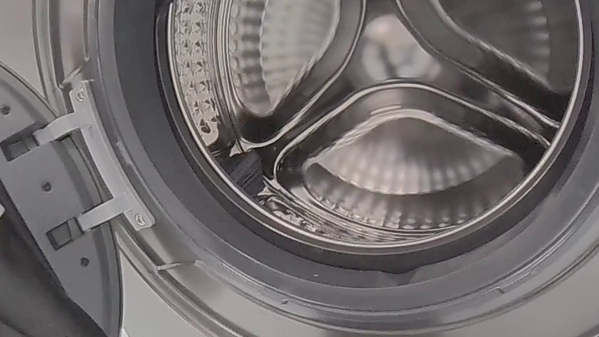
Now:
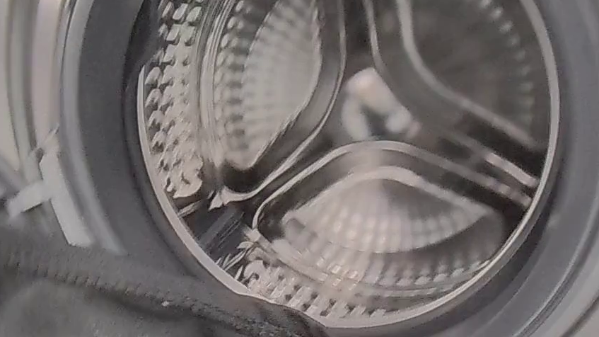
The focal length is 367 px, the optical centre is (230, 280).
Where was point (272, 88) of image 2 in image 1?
[286, 39]
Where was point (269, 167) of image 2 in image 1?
[288, 114]
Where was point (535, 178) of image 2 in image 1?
[556, 113]
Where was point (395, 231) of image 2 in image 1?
[413, 180]
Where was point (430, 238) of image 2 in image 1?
[449, 183]
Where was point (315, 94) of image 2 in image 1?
[335, 40]
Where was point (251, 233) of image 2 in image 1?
[270, 182]
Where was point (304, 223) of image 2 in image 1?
[325, 168]
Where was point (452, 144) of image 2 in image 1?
[472, 85]
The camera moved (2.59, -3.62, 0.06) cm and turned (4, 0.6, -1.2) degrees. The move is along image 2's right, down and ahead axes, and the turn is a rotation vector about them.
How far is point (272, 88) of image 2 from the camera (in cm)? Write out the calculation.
Match in image 1: (286, 39)
Lens distortion: too large to triangulate
Estimated depth ~ 44.4 cm
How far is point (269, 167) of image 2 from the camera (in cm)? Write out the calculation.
Match in image 1: (288, 114)
Lens distortion: too large to triangulate
Estimated depth ~ 49.5 cm
